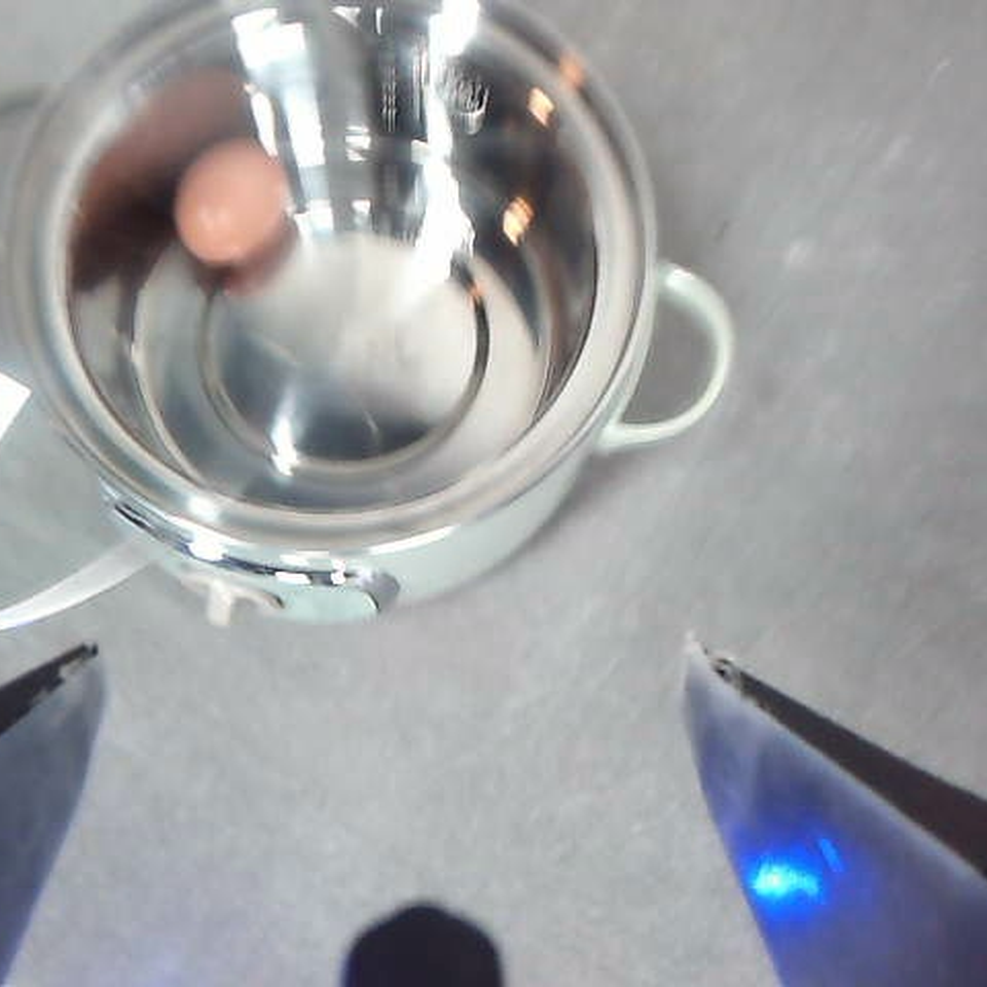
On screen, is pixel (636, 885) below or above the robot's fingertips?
Below
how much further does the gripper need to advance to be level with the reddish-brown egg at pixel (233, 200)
30.0 cm
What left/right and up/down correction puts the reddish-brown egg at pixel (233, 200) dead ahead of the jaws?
Left by 7.5 cm, then up by 4.4 cm
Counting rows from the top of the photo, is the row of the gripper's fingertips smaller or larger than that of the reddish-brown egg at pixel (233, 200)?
Larger
